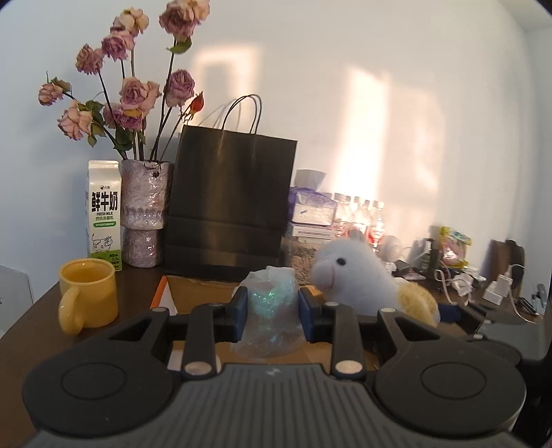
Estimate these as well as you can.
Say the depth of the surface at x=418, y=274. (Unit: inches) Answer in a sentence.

Measured from the camera, the surface at x=418, y=274 is 30.2 inches away.

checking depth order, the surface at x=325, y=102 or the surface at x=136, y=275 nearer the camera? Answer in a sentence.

Between the surface at x=325, y=102 and the surface at x=136, y=275, the lens is nearest to the surface at x=136, y=275.

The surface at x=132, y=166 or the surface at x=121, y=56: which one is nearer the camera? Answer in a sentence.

Between the surface at x=132, y=166 and the surface at x=121, y=56, the one more in the foreground is the surface at x=121, y=56.

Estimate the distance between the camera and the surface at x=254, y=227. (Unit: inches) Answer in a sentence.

Measured from the camera, the surface at x=254, y=227 is 22.1 inches away.

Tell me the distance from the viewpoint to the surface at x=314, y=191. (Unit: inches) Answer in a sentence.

Measured from the camera, the surface at x=314, y=191 is 21.7 inches away.

